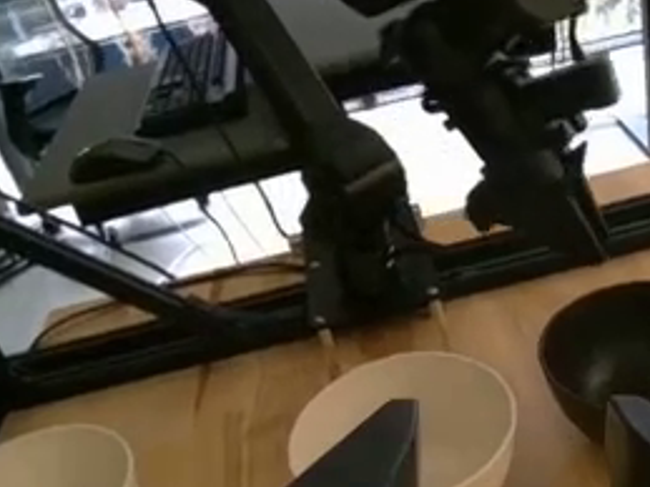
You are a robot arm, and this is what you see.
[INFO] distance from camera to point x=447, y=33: 0.54 m
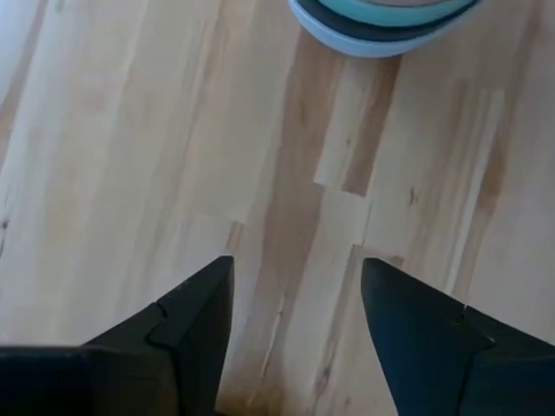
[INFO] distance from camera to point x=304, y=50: 0.32 m
